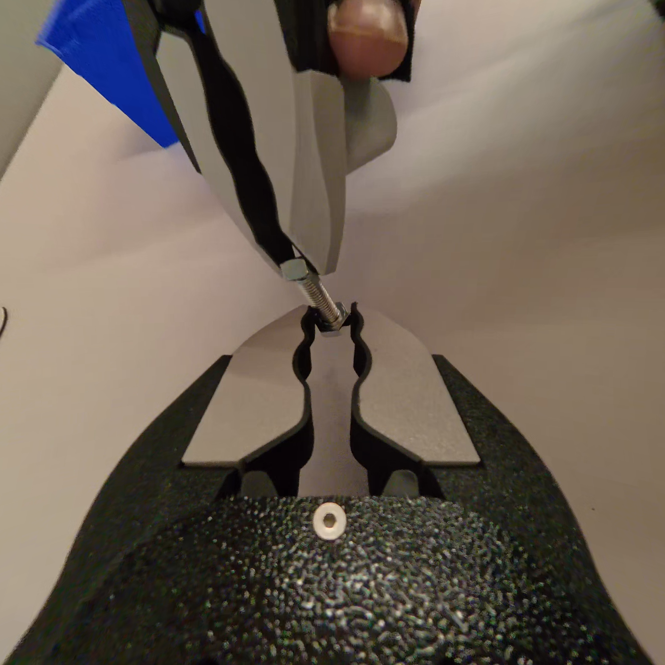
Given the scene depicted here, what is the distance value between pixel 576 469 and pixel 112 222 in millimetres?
405

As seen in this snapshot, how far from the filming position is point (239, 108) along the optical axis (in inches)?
3.89

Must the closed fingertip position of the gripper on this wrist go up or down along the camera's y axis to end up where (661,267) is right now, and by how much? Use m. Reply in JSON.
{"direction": "up", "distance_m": 0.019}

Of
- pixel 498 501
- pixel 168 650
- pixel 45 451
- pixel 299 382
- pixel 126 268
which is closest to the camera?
pixel 168 650

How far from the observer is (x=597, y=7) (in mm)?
180

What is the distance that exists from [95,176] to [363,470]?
1.439ft

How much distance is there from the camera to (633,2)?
0.173 m

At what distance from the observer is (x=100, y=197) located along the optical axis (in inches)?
12.30

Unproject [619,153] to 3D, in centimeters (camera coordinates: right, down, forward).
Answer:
(15.0, -9.3, 14.6)

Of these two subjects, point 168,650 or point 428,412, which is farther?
point 428,412

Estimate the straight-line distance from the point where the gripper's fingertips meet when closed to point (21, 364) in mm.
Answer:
310

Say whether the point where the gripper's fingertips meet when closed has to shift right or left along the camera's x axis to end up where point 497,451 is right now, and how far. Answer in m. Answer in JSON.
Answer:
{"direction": "right", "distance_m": 0.039}

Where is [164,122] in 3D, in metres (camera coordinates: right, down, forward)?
(-0.165, -0.207, 0.275)

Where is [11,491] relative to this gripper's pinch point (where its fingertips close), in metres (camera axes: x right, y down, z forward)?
(-0.240, 0.129, 0.064)

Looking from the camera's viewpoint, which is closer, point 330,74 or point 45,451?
point 330,74

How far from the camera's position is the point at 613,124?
0.152 m

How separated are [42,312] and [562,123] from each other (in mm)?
444

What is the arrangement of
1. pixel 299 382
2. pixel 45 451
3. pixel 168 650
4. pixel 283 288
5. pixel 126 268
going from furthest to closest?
pixel 126 268
pixel 45 451
pixel 283 288
pixel 299 382
pixel 168 650

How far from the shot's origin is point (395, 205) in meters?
0.181

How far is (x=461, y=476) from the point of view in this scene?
0.203ft

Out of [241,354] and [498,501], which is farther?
[241,354]

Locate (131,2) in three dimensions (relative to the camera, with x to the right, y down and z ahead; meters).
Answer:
(-0.070, -0.115, 0.097)

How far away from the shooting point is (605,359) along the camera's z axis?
0.120 metres

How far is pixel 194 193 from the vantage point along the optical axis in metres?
0.258

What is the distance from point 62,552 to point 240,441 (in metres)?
0.216

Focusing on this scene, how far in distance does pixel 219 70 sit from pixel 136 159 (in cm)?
30.7

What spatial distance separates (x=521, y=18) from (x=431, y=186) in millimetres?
149
